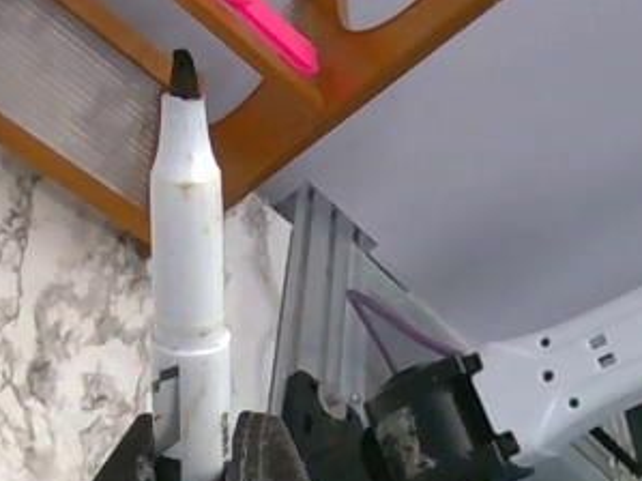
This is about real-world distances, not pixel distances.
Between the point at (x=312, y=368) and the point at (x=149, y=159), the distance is 7.4 in.
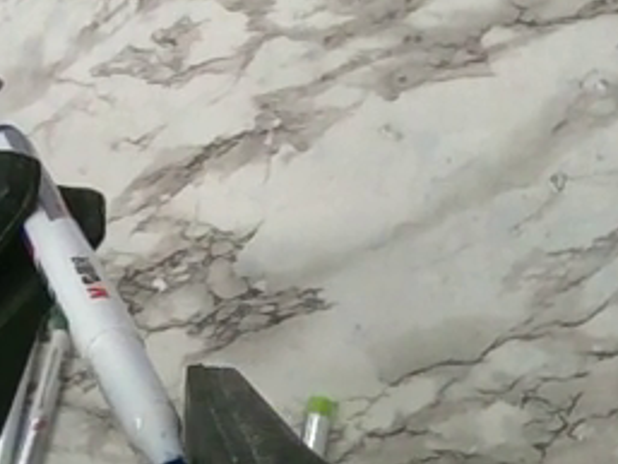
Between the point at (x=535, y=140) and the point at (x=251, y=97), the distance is 5.7 in.
